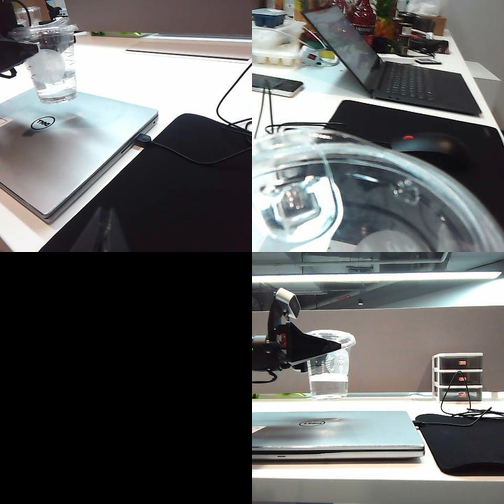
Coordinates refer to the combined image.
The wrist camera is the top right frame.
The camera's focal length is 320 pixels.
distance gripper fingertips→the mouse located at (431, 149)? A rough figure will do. ~346 millimeters
